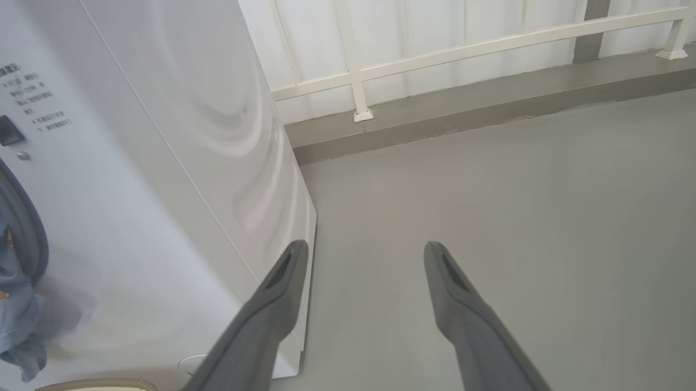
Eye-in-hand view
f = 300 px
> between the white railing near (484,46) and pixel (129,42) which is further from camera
The white railing near (484,46).
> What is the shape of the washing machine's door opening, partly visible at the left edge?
Round
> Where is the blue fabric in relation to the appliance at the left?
The blue fabric is hanging out of the appliance's door opening.
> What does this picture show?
A two-fingered gripper is held over a plain grey floor, with a white front-loading washing machine on the left and a white railing at the back.
